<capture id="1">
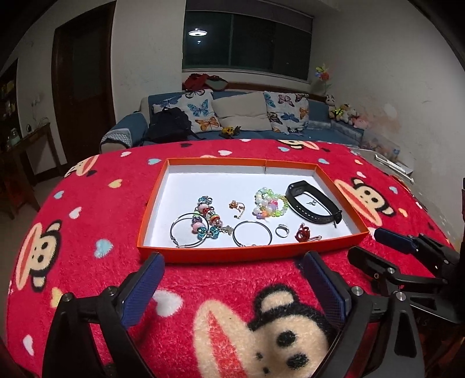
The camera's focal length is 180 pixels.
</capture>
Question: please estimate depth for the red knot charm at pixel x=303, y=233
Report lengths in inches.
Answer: 8.8

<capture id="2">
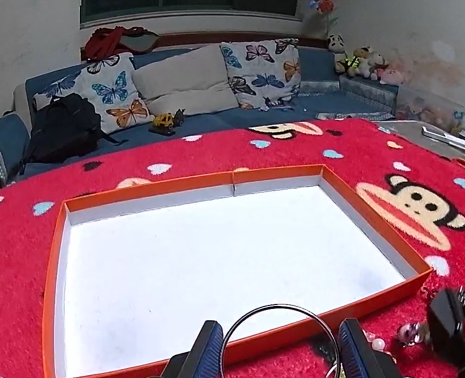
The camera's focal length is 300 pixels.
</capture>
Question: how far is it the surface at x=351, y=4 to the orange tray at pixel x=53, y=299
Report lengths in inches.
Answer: 112.3

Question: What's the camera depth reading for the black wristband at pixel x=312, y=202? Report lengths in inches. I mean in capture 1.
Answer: 11.4

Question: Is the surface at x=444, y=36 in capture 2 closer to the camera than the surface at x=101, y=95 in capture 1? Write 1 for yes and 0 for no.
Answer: 0

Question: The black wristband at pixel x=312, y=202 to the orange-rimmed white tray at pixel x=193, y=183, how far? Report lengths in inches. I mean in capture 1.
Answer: 8.2

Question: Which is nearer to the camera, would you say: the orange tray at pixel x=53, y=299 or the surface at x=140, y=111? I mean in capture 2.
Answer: orange tray at pixel x=53, y=299

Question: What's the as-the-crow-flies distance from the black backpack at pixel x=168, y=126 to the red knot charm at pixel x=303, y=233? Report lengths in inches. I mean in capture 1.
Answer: 54.3

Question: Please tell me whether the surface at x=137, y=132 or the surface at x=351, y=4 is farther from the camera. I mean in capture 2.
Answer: surface at x=351, y=4

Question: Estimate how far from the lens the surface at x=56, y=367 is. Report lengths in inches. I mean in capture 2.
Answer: 5.7

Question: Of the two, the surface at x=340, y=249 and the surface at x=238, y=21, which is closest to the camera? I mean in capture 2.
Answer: surface at x=340, y=249

